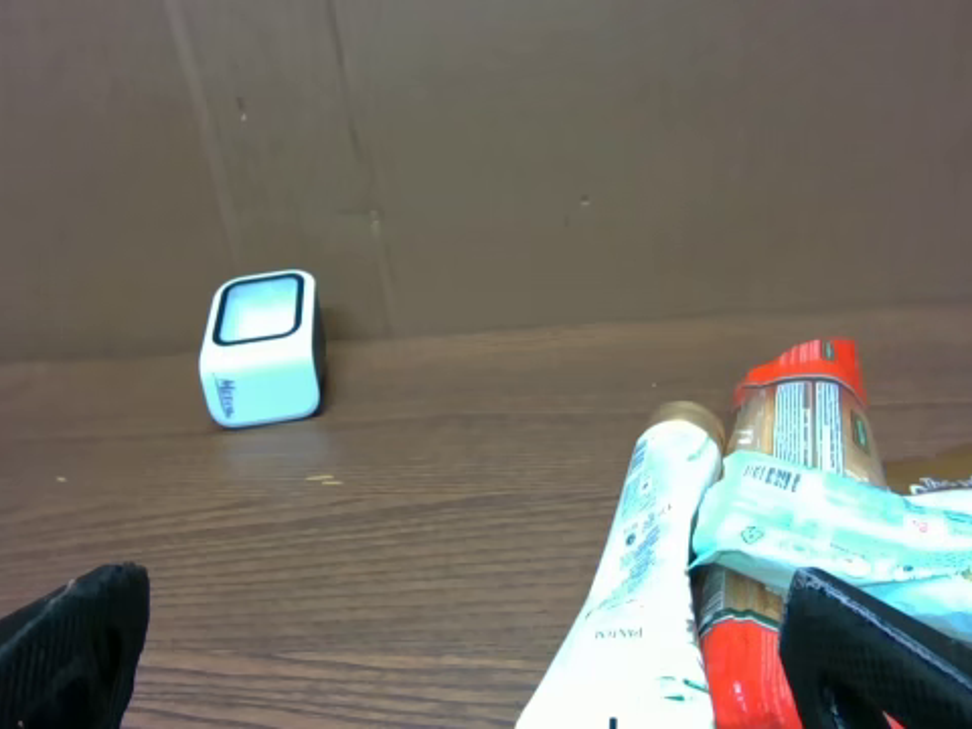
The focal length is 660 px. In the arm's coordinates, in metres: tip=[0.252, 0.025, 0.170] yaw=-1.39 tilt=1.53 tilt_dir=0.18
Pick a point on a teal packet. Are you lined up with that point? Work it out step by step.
Teal packet: pixel (954, 565)
Spot straight below the gripper: below the picture
Gap right in the picture ≈ 0.166 m
Gap up in the picture ≈ 0.110 m
Picture right, in the arm's axes = (cos(yaw), sin(yaw)) = (cos(-1.39), sin(-1.39)) = (0.180, -0.984)
Picture up, in the arm's axes = (-sin(yaw), cos(yaw)) = (0.984, 0.180)
Move = gap right · picture right + gap up · picture up = 0.166 · (0.180, -0.984) + 0.110 · (0.984, 0.180) = (0.138, -0.144) m
New position = tip + move = (0.252, 0.025) + (0.138, -0.144) = (0.390, -0.119) m
Distance to move = √(0.138² + (-0.144)²) = 0.199 m
Lined up (within 0.02 m)? 0.199 ≥ 0.02, so no
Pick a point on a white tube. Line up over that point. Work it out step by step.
White tube: pixel (624, 681)
Spot straight below the gripper: below the picture
Gap right in the picture ≈ 0.043 m
Gap up in the picture ≈ 0.094 m
Picture right, in the arm's axes = (cos(yaw), sin(yaw)) = (cos(-1.39), sin(-1.39)) = (0.180, -0.984)
Picture up, in the arm's axes = (-sin(yaw), cos(yaw)) = (0.984, 0.180)
Move = gap right · picture right + gap up · picture up = 0.043 · (0.180, -0.984) + 0.094 · (0.984, 0.180) = (0.100, -0.025) m
New position = tip + move = (0.252, 0.025) + (0.100, -0.025) = (0.352, 0.000) m
Distance to move = √(0.100² + (-0.025)²) = 0.103 m
Already lined up (within 0.02 m)? 0.103 ≥ 0.02, so no
